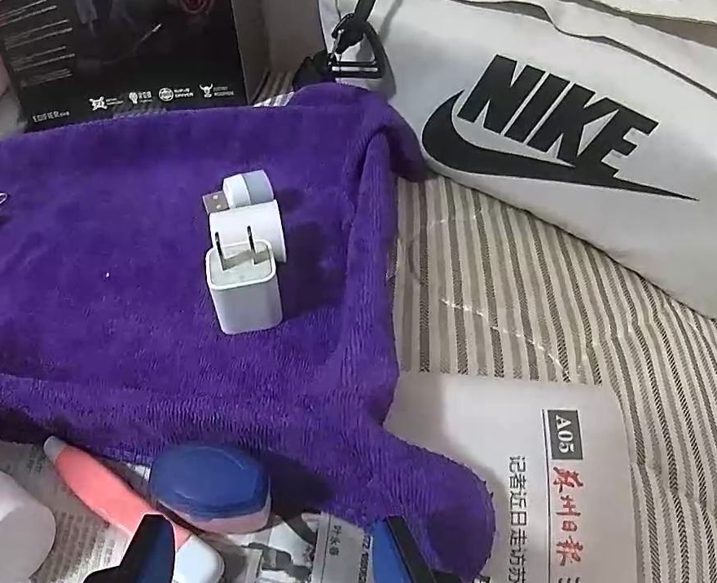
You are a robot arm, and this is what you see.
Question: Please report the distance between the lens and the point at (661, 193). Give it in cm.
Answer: 20.7 centimeters.

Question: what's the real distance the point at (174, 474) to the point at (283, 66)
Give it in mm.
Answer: 406 millimeters.

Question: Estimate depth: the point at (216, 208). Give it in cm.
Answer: 25.0 centimeters.

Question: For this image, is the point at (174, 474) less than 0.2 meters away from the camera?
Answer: Yes.

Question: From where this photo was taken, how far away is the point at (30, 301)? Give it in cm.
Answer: 22.2 centimeters.

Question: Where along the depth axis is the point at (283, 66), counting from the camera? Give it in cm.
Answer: 43.7 centimeters.

